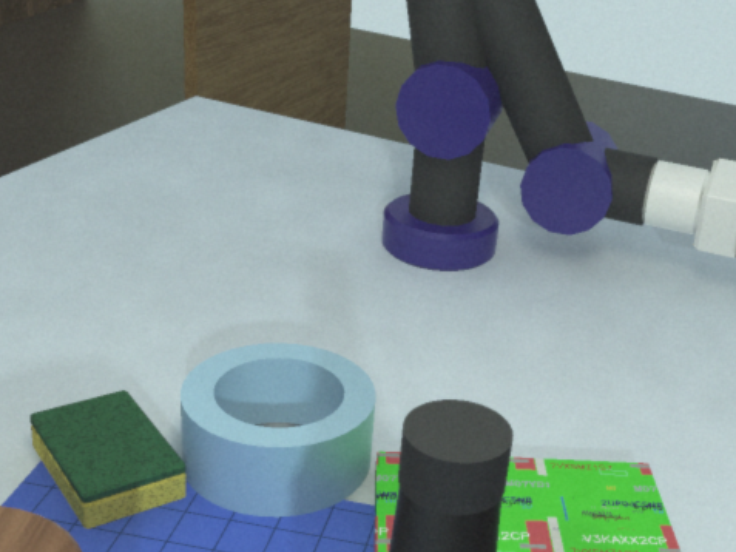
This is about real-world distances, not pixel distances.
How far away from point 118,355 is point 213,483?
18.4 centimetres

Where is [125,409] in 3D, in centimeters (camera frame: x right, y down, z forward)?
(-14.3, 8.0, 64.7)

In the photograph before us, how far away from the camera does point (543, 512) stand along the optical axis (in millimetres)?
593

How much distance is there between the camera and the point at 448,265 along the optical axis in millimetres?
901

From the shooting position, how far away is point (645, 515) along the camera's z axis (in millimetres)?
594

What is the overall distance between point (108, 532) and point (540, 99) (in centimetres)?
48.6

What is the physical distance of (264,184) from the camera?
1.057 metres

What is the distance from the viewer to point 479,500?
10.86 inches

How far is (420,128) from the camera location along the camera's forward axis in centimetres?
86.3

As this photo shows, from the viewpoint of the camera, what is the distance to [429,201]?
0.901 metres

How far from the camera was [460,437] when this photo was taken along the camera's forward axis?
0.279 meters

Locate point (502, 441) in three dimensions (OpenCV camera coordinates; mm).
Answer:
(36, 44, 278)
